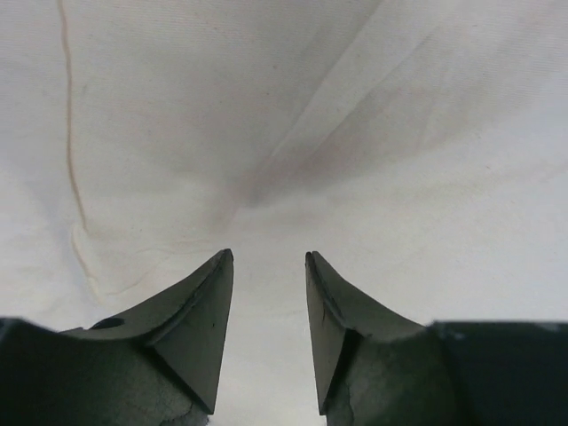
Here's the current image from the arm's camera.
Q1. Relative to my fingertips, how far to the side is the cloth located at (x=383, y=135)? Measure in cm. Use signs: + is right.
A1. 4.8

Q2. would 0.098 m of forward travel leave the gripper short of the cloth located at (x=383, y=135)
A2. No.

